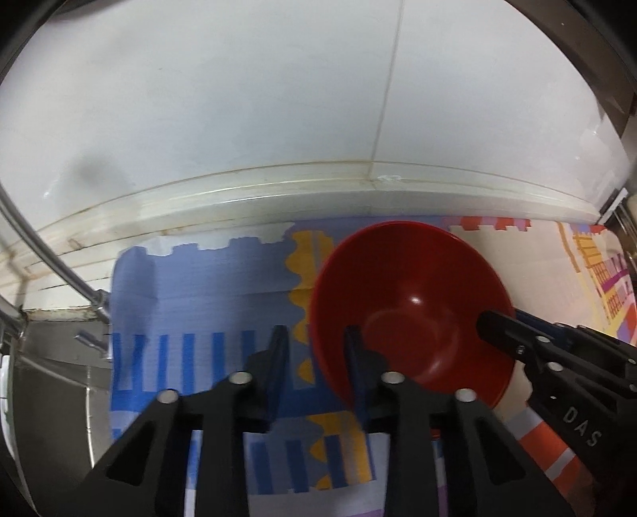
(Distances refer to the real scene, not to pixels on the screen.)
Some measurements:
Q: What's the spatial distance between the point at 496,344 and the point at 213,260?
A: 19.6 centimeters
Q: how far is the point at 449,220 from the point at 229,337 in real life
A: 22.1 centimeters
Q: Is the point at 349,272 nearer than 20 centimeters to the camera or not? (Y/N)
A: Y
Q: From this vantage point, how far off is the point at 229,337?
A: 15.5 centimeters
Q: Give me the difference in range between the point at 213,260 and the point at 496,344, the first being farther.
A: 7.6 centimeters
